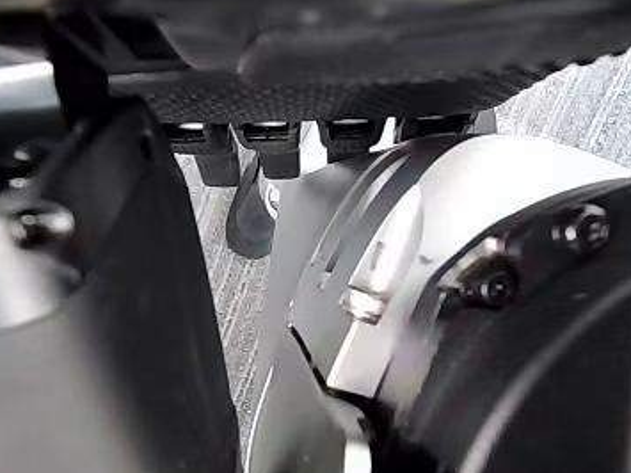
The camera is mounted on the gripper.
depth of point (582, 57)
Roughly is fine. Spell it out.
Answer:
seven centimetres
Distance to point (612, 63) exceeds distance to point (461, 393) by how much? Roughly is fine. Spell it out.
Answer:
fifty-three centimetres
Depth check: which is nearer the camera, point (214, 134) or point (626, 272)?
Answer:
point (626, 272)
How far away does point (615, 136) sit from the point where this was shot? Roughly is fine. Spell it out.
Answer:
sixty-two centimetres
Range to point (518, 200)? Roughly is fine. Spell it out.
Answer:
eleven centimetres
